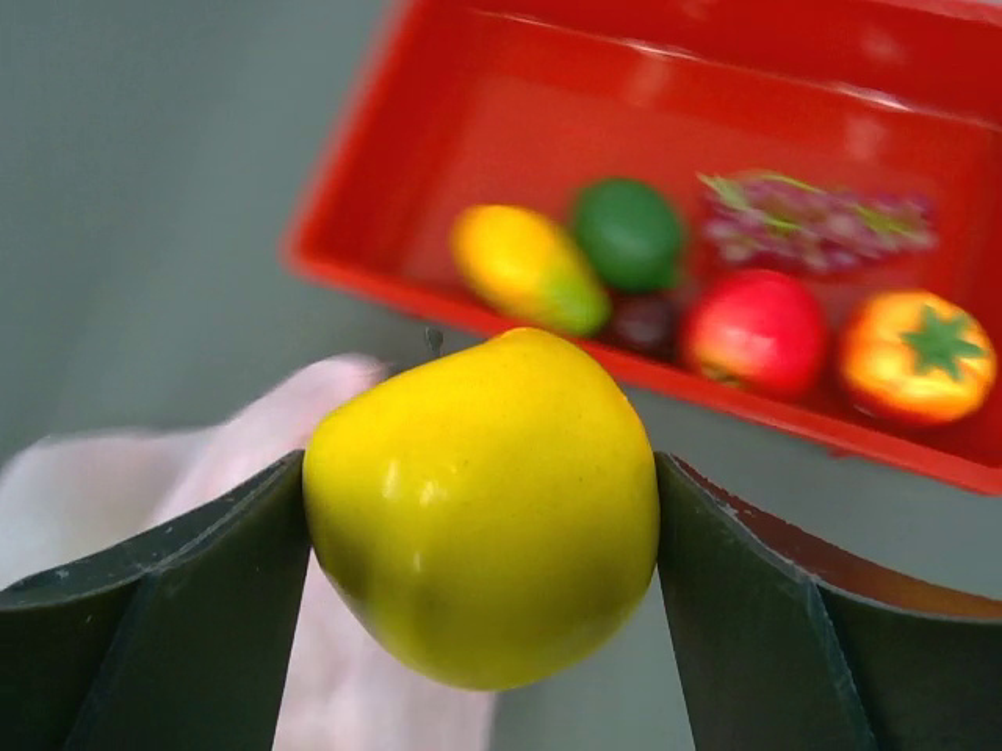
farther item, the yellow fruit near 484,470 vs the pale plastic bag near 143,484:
pale plastic bag
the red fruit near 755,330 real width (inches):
2.9
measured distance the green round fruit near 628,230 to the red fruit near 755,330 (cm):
10.0
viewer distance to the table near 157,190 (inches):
19.5
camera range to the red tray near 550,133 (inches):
18.2
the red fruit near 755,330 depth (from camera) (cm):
33.9
